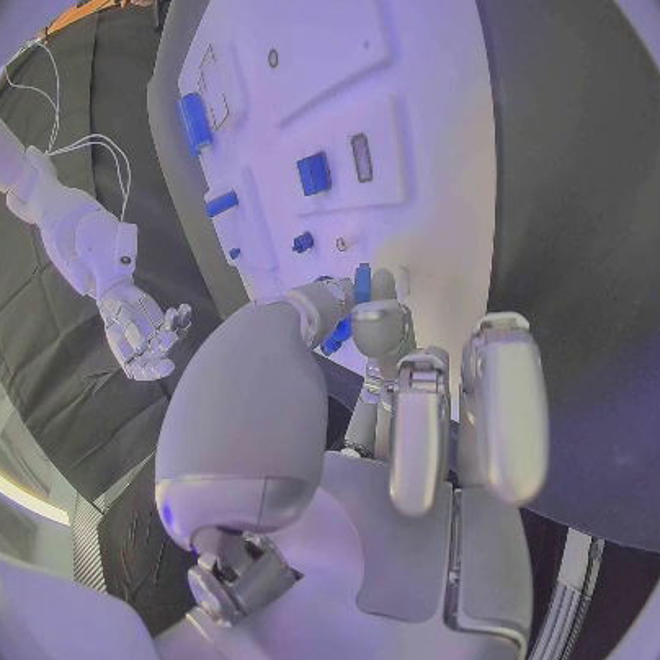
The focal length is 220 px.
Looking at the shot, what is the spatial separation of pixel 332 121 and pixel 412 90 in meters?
0.06

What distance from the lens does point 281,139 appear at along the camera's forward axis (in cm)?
16.4

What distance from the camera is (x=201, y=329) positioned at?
1.19 metres

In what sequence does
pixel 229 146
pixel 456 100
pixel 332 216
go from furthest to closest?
pixel 229 146 > pixel 332 216 > pixel 456 100

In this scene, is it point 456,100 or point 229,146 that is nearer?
point 456,100

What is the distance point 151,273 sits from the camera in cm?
87.6

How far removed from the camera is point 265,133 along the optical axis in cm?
17.2

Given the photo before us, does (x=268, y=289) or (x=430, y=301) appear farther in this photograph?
(x=268, y=289)

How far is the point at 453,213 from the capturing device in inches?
4.26

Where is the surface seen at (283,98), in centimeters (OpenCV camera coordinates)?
(-3.7, -14.2, 13.3)

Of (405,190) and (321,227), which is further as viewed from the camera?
(321,227)

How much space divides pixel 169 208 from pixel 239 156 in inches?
37.56

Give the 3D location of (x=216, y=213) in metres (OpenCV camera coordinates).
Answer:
(-0.132, -0.109, 0.225)

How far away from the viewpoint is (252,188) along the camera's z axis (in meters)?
0.22

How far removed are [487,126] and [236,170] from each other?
24.4 cm

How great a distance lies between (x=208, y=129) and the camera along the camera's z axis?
0.710 ft

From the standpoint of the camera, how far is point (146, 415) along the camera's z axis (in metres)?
0.97

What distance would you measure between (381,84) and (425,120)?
0.03 metres

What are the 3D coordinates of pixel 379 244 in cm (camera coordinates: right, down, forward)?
(3.7, -5.1, 15.6)

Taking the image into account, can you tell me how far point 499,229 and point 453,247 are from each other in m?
0.03

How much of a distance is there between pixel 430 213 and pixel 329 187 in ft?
0.24

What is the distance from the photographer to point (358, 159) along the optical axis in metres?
0.12

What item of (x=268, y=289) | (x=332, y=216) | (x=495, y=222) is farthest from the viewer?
(x=268, y=289)
